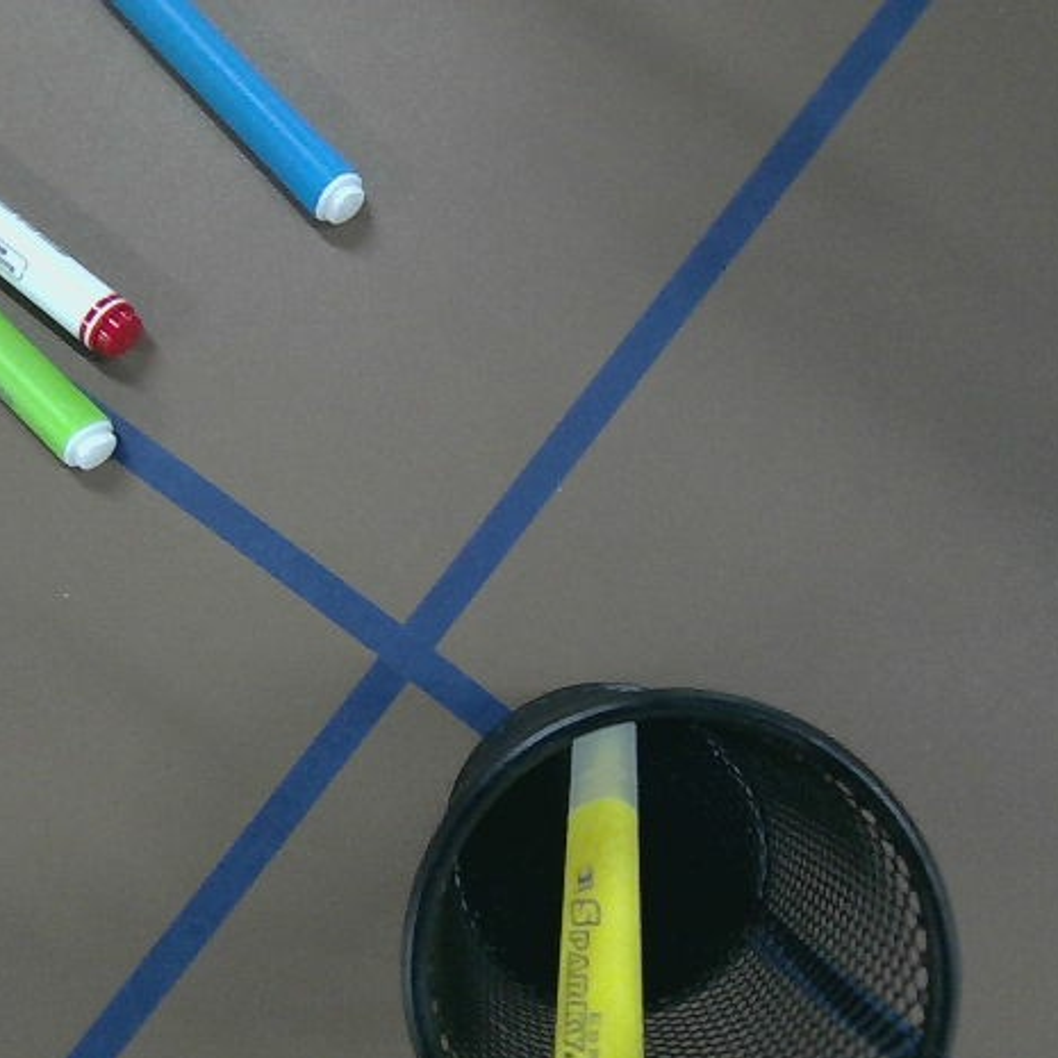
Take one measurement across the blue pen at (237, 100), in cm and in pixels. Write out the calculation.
Real size ≈ 1.5 cm
Endpoints: (222, 116), (262, 76)
Apparent size = √((262 - 222)² + (116 - 76)²) = 57 px
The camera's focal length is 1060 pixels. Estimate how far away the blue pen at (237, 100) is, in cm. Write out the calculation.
Distance from the camera = focal length × real size / apparent size = 1060 × 1.5 / 57 = 27.9 cm
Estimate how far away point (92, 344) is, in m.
0.271
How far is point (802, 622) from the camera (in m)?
0.269
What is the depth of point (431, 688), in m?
0.269
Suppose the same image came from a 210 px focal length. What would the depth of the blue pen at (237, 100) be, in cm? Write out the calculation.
Distance from the camera = focal length × real size / apparent size = 210 × 1.5 / 57 = 5.5 cm
